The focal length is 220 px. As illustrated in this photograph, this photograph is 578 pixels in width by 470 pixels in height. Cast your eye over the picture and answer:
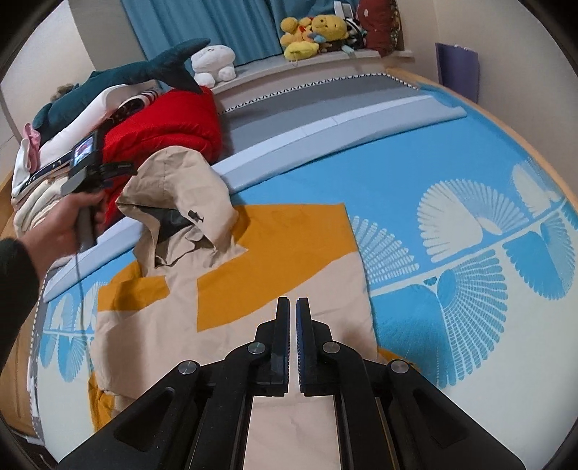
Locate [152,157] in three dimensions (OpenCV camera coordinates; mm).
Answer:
(-331, -208, 431)

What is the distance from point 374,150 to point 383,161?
0.046m

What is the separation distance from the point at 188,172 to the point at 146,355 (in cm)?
36.8

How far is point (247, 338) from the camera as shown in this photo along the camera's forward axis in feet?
0.905

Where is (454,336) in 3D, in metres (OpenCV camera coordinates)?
(0.208, 0.115, 0.208)

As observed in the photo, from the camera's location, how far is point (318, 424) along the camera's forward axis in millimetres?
196

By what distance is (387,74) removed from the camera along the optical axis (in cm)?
76.8

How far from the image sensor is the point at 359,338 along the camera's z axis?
0.774ft

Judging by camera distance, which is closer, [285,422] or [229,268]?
[285,422]

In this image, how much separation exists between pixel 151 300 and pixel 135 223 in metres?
0.295

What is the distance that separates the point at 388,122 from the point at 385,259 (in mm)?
402

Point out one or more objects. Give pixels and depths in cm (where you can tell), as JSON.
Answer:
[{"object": "whole jacket", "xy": [231, 295], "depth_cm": 30.6}, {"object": "blue patterned bedspread", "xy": [452, 187], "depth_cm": 33.2}, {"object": "red blanket", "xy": [169, 126], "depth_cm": 44.0}, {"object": "dark teal toy shark", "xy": [143, 68]}]

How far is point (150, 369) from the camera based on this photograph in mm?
270

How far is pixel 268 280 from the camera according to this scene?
31.8 cm

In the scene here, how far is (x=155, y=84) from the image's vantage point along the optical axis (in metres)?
0.554

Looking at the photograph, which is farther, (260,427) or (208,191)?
(208,191)

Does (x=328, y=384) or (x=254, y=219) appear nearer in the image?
(x=328, y=384)

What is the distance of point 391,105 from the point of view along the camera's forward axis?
0.522 metres
